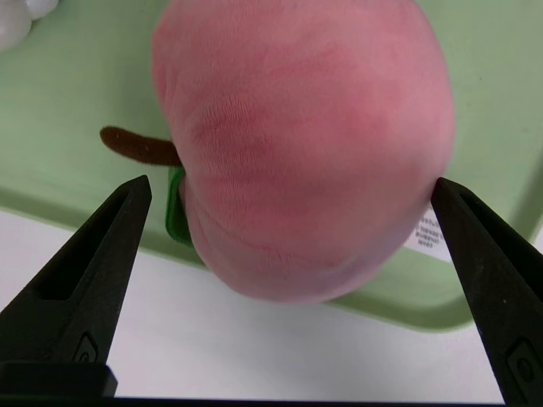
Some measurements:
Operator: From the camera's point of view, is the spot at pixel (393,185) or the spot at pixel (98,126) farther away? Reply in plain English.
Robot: Of the spot at pixel (98,126) and the spot at pixel (393,185), the one farther from the camera is the spot at pixel (98,126).
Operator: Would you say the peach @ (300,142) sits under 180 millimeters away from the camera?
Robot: Yes
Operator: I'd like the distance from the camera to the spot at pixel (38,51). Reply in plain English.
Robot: The camera is separated from the spot at pixel (38,51) by 175 millimeters.
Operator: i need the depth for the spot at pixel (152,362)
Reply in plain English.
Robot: From where the picture was taken, the spot at pixel (152,362) is about 221 millimeters away.
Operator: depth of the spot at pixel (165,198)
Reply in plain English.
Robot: The picture puts the spot at pixel (165,198) at a depth of 192 millimeters.
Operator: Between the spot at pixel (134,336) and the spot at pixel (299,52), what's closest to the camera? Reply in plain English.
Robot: When the spot at pixel (134,336) and the spot at pixel (299,52) are compared by distance to the camera, the closer is the spot at pixel (299,52).
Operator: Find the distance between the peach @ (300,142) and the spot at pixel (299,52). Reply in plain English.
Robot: The actual distance between the peach @ (300,142) and the spot at pixel (299,52) is close to 24 millimeters.
